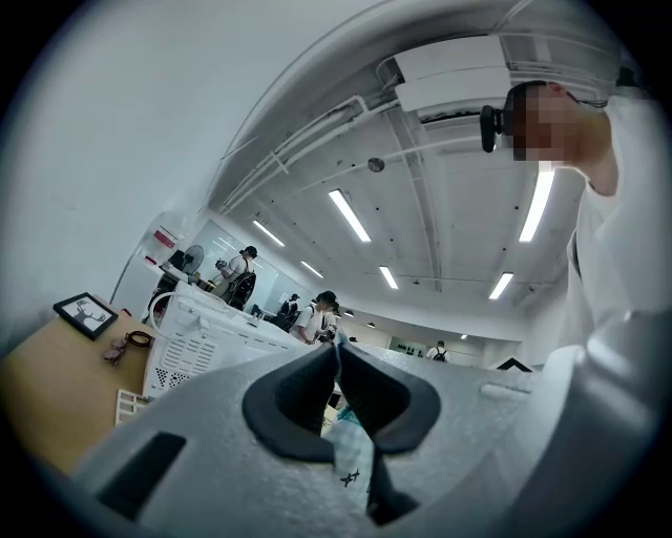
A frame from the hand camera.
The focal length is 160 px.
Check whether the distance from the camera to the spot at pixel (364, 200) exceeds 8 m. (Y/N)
N.

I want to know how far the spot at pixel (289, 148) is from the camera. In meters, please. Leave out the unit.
1.71

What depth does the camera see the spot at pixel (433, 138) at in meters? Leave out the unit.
1.52

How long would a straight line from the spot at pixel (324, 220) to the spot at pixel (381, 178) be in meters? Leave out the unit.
2.12

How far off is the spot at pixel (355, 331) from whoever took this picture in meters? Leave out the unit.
5.63

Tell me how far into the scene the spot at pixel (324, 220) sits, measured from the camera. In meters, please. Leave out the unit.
4.32

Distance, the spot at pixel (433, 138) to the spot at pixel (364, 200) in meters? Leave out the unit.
1.79

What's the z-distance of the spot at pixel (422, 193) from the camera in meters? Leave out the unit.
2.31

